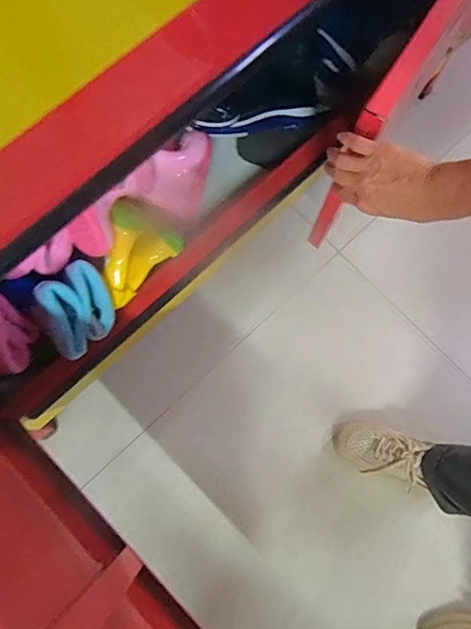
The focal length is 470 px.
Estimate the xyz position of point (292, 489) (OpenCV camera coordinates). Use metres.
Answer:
(0.118, 0.361, 0.974)

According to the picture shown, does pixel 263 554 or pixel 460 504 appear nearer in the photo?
pixel 460 504

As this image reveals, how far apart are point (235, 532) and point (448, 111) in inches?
44.37

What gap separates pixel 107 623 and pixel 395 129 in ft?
4.022

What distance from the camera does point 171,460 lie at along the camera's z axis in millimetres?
959

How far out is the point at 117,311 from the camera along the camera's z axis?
0.771 meters

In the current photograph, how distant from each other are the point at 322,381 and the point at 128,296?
46.7cm

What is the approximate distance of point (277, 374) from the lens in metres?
1.006

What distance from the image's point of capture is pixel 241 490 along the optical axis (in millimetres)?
960

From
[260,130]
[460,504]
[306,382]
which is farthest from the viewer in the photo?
[306,382]

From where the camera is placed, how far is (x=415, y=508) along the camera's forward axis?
95.2cm

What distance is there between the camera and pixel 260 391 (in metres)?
0.999

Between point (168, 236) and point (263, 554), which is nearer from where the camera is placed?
point (168, 236)

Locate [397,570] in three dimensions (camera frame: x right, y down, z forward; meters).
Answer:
(0.324, 0.511, 0.939)

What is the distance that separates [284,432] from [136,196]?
563mm

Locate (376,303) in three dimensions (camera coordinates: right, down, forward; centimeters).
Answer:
(31.1, -2.4, 103.0)

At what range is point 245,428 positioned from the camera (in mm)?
987

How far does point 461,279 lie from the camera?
1.083m

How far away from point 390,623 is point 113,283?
842 millimetres

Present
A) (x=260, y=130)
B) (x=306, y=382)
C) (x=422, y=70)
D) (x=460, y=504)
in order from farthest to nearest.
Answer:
(x=422, y=70) → (x=306, y=382) → (x=260, y=130) → (x=460, y=504)

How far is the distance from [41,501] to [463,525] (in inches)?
31.03

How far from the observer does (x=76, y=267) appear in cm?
71.6

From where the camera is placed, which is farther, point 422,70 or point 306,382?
point 422,70
